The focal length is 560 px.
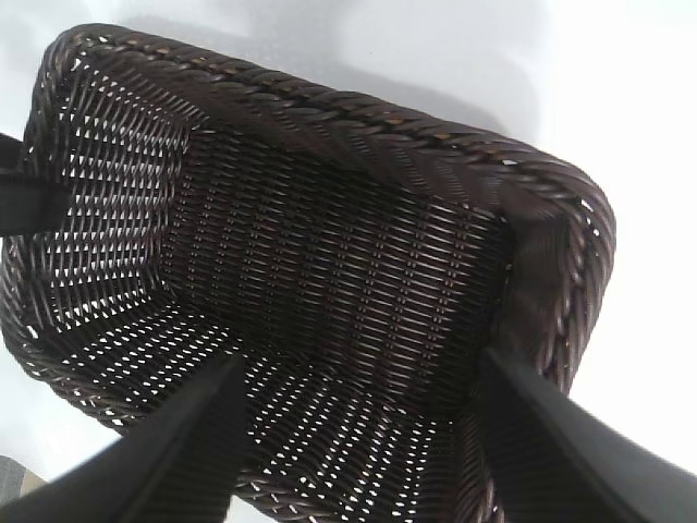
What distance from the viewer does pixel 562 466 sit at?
0.078m

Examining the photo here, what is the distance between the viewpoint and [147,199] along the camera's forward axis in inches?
14.16

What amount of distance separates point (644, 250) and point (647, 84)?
0.090m

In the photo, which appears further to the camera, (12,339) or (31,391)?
(31,391)

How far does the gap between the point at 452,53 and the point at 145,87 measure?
178 mm

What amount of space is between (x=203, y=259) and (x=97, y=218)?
0.070 m

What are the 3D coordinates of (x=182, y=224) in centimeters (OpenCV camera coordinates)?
(-11.4, -1.6, 37.5)

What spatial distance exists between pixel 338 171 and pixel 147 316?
0.497 feet

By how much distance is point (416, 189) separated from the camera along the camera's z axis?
320mm

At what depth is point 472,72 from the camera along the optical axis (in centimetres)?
33.0

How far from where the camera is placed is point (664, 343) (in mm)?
303

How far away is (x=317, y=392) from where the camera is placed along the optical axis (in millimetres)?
330

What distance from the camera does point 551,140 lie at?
31.9 cm

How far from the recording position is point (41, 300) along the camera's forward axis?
12.13 inches

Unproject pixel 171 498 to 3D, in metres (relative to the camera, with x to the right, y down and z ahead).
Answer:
(-0.026, 0.035, 0.080)

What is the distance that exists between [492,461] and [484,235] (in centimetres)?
22.0

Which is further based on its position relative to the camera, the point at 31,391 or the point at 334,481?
the point at 31,391

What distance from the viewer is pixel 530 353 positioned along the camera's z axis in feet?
0.746

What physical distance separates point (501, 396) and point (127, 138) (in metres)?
0.292

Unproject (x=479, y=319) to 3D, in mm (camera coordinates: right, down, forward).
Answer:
(73, 41, 321)
